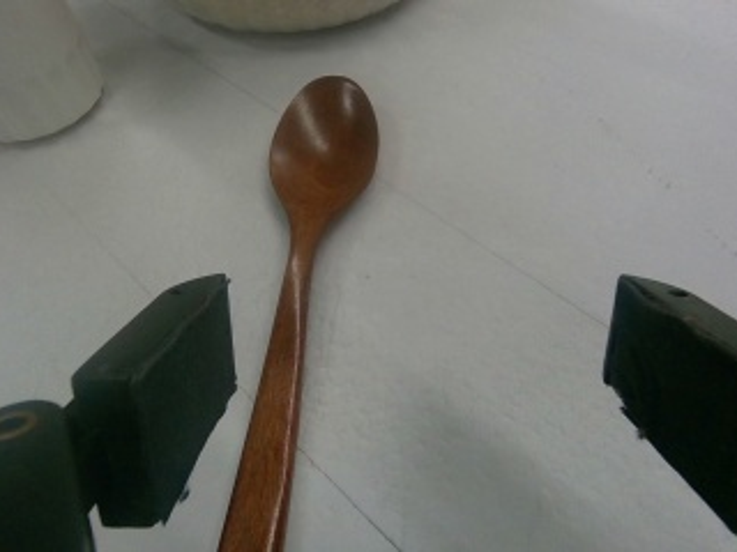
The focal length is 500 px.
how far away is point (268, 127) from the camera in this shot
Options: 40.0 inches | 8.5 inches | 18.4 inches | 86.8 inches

8.5 inches

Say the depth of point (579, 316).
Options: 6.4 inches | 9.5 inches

6.4 inches

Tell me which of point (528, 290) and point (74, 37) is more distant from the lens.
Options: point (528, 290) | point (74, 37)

point (74, 37)

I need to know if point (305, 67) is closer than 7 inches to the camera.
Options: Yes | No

No

